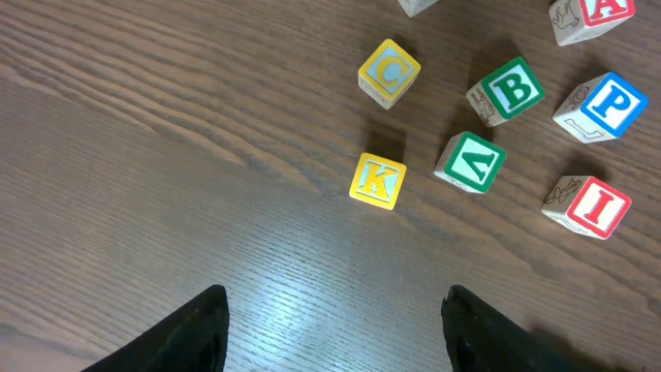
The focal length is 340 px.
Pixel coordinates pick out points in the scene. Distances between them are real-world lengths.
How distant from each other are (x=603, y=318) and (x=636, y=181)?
0.10m

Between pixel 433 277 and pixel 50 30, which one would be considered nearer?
pixel 433 277

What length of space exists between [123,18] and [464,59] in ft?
0.86

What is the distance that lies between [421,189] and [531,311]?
0.12 meters

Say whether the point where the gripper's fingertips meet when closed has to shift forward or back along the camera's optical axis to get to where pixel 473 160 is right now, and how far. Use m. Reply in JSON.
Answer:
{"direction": "forward", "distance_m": 0.114}

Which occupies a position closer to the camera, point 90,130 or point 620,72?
point 620,72

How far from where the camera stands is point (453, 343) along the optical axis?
87mm

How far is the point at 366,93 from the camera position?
24.4 cm

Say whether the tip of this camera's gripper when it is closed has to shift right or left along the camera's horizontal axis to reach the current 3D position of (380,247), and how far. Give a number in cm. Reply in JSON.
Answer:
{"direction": "right", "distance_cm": 3.6}

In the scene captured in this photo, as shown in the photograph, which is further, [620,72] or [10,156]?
[10,156]

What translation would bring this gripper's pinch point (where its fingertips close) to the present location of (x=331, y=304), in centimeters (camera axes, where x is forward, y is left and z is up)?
(15.4, 0.1, -5.4)

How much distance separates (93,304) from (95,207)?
0.08 metres

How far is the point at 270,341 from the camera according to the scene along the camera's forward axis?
254mm

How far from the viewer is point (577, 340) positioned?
236 millimetres

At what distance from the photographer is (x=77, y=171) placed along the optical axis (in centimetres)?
26.4

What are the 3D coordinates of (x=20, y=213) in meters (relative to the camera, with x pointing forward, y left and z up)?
(0.269, 0.253, -0.022)

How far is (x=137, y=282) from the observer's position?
0.859 feet

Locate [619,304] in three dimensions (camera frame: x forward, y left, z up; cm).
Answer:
(23.3, -20.1, -8.3)

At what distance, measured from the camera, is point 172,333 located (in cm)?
6.7

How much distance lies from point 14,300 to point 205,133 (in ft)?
0.69

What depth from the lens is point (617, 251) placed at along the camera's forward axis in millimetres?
232

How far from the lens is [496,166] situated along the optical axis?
0.21 meters

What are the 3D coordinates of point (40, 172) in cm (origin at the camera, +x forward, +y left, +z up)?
(26.7, 23.5, 1.2)

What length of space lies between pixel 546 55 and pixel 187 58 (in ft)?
0.86

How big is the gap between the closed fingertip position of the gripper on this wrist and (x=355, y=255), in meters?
0.15
